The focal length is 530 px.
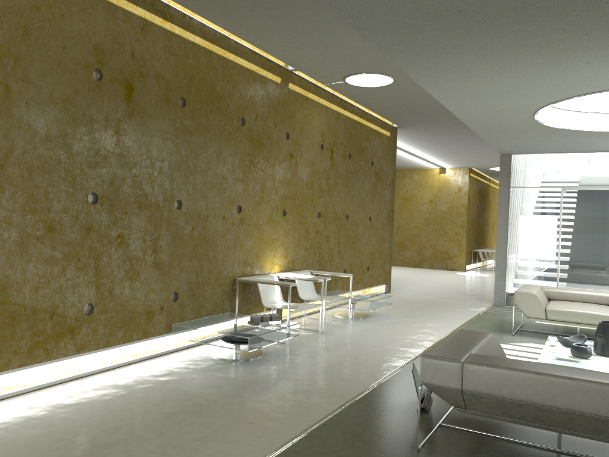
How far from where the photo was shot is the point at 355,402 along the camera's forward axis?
3938mm

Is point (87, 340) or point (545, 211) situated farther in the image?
point (545, 211)

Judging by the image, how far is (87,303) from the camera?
168 inches

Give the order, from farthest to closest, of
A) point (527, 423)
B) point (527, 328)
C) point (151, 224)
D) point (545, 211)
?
point (545, 211), point (527, 328), point (151, 224), point (527, 423)

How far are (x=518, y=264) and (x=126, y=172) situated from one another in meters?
7.17

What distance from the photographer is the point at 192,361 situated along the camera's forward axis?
4.88m

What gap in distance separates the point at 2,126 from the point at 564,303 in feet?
21.4

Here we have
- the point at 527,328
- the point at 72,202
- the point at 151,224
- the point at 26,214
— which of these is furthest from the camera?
the point at 527,328

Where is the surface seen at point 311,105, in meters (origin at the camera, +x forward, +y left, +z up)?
(7.44, -0.10, 1.74)

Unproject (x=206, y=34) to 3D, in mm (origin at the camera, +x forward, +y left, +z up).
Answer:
(5407, 1003, 1991)

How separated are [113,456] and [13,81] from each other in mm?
2579

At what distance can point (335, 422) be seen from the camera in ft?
11.5

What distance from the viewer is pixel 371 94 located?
312 inches

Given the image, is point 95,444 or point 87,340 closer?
point 95,444

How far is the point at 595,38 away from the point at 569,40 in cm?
16

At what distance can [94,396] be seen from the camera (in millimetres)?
3831

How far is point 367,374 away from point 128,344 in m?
2.15

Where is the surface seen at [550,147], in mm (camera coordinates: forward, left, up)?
(8501, -3964, 1299)

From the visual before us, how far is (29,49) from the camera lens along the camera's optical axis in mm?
3747

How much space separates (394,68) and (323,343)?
11.4 feet

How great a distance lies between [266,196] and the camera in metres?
6.50

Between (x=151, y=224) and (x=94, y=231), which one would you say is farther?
(x=151, y=224)

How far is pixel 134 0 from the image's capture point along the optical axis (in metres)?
4.56
